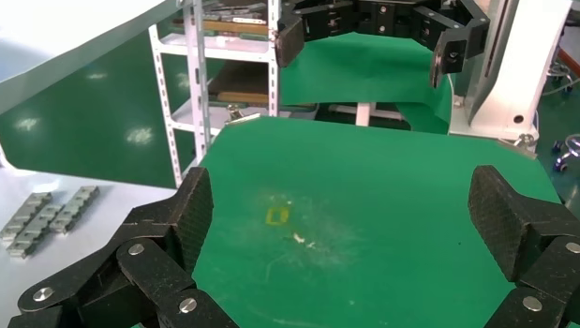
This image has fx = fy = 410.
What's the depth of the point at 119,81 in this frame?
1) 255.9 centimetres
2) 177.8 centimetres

1) 255.9 centimetres

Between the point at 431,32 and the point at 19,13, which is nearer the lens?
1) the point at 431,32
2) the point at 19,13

1) the point at 431,32

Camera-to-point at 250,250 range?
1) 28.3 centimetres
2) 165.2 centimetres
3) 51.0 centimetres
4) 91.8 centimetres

3) 51.0 centimetres

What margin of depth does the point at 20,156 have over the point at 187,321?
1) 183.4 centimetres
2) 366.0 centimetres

1) 183.4 centimetres

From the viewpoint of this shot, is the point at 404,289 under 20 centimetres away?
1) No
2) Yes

1) No

